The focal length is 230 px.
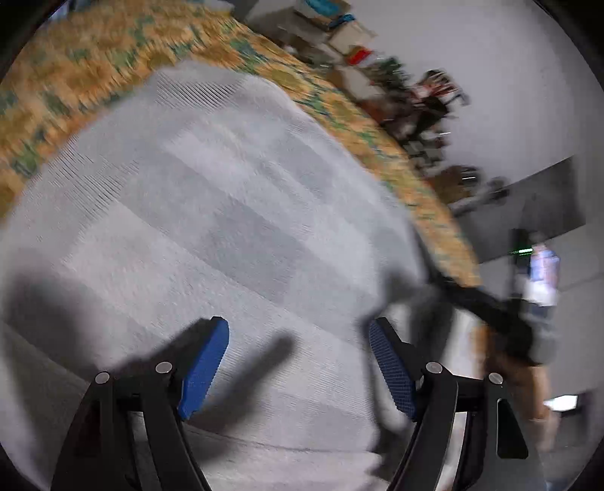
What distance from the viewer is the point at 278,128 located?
0.196 m

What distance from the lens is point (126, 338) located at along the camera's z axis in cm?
9.8

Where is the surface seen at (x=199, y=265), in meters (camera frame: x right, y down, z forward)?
(-0.062, 0.004, 0.135)

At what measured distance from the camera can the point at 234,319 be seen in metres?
0.139

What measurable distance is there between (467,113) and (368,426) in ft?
9.135

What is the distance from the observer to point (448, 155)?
2.087 metres

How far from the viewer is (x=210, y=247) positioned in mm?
142

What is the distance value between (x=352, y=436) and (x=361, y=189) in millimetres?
252

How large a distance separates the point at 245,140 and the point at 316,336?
0.169 metres

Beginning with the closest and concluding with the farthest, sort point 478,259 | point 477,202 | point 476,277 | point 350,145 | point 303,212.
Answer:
point 303,212 < point 350,145 < point 476,277 < point 477,202 < point 478,259

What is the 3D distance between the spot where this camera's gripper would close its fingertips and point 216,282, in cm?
5.6

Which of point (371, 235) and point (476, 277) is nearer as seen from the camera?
point (371, 235)

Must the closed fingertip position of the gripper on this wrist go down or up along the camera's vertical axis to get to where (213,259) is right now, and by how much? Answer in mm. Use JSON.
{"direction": "up", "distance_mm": 34}

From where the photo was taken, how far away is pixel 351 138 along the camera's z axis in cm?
28.5

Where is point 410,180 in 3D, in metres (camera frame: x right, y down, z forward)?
(0.200, -0.141, 0.368)

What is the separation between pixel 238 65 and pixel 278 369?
325 mm

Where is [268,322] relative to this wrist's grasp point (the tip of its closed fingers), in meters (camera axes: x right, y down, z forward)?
(-0.020, 0.008, 0.021)

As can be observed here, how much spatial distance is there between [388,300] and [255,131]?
0.209 m

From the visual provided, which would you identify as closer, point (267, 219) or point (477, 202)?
point (267, 219)

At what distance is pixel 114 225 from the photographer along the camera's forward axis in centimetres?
10.8

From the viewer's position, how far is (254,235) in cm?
16.3

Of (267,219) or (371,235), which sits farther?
(371,235)

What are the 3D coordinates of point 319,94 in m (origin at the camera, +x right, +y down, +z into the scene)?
(0.030, -0.239, 0.277)

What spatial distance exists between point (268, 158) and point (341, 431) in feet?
0.791

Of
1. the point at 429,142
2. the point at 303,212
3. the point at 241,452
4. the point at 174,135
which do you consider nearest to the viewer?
the point at 241,452

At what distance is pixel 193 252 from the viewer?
135 millimetres

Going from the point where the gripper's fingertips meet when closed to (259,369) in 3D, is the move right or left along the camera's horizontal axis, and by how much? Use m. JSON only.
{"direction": "left", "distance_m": 0.025}
